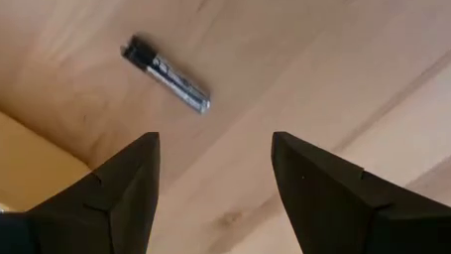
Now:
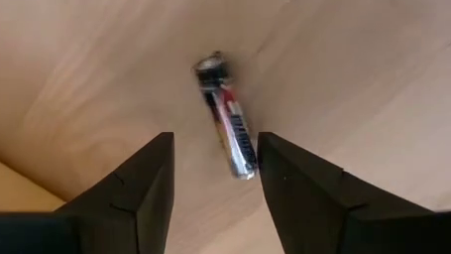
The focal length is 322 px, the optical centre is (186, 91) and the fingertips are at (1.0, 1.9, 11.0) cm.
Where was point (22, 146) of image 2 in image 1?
[18, 97]
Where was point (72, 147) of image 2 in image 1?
[59, 97]
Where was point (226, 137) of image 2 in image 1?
[176, 91]
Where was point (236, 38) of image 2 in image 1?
out of view
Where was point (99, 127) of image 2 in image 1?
[80, 79]
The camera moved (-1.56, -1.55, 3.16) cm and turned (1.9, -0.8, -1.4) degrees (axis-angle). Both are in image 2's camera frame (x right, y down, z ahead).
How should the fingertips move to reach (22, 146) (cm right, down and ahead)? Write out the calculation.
Match in image 1: (18, 97)
Lens distortion: small
Corrected for the turn = (18, 97) rotated by (-1.9, 0.8, 1.4) degrees = (23, 104)
Disparity in y = 104 - 146 = -42 px
Pixels from centre = 104 - 91 = 13 px
Depth = (focal length * move down - pixels from centre * move ahead) / disparity = (322 * (-1.55) - 13 * 3.16) / (-42) = (-499.1 - 41.08) / (-42) = -540.18 / (-42) = 12.9 cm
Right of the camera = (x - centre x) * depth / focal length = (22 - 186) * 12.9 / 322 = -6.6 cm
Down from the camera = (y - centre y) * depth / focal length = (146 - 91) * 12.9 / 322 = 2.2 cm
Offset = (right, down, depth) - fingertips = (-6.6, 2.2, 12.9) - (1.0, 1.9, 11.0) = (-7.6, 0.3, 1.9) cm
If I closed now, would that point be between the fingertips? no
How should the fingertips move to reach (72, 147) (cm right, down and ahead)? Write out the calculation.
Match in image 1: (59, 97)
Lens distortion: small
Corrected for the turn = (59, 97) rotated by (-1.9, 0.8, 1.4) degrees = (64, 105)
Disparity in y = 105 - 147 = -42 px
Pixels from centre = 105 - 91 = 14 px
Depth = (focal length * move down - pixels from centre * move ahead) / disparity = (322 * (-1.55) - 14 * 3.16) / (-42) = (-499.1 - 44.24) / (-42) = -543.34 / (-42) = 12.9 cm
Right of the camera = (x - centre x) * depth / focal length = (72 - 186) * 12.9 / 322 = -4.6 cm
Down from the camera = (y - centre y) * depth / focal length = (147 - 91) * 12.9 / 322 = 2.2 cm
Offset = (right, down, depth) - fingertips = (-4.6, 2.2, 12.9) - (1.0, 1.9, 11.0) = (-5.6, 0.3, 1.9) cm
If I closed now, would that point be between the fingertips? no
